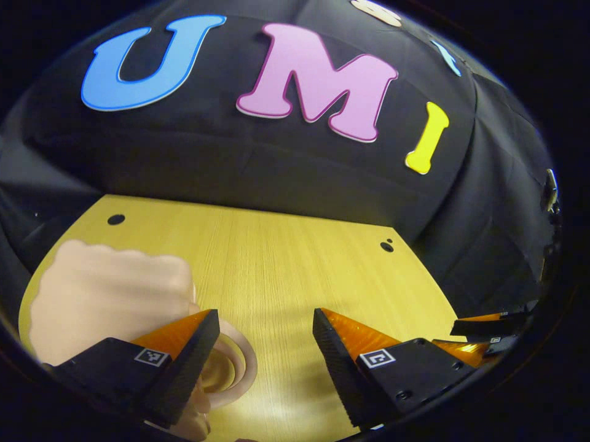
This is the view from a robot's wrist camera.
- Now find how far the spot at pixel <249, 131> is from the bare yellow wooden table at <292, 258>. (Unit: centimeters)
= 35.9
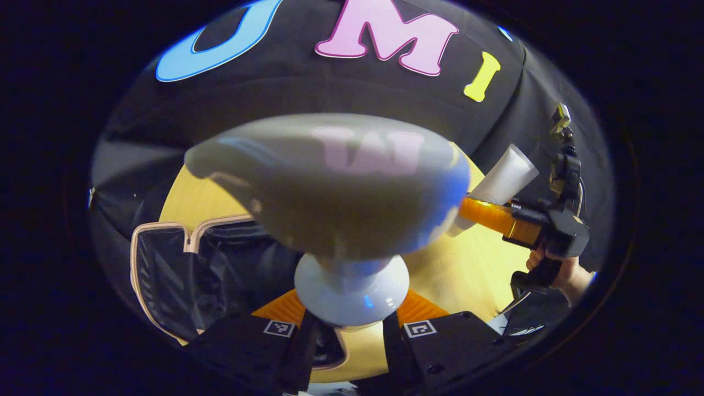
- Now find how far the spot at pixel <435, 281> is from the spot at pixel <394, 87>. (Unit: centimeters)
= 57.3
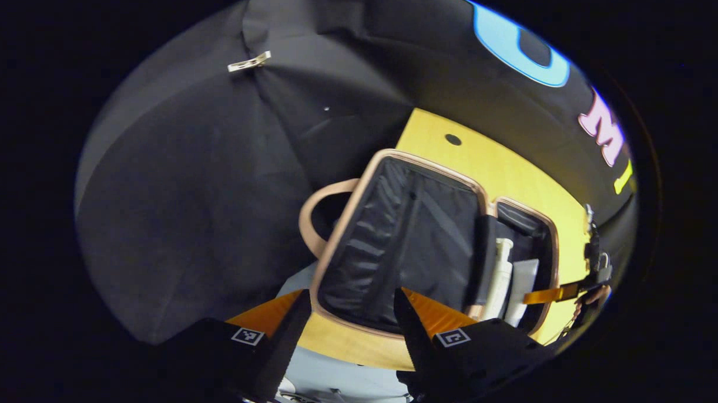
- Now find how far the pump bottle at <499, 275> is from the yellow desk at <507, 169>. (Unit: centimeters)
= 41.5
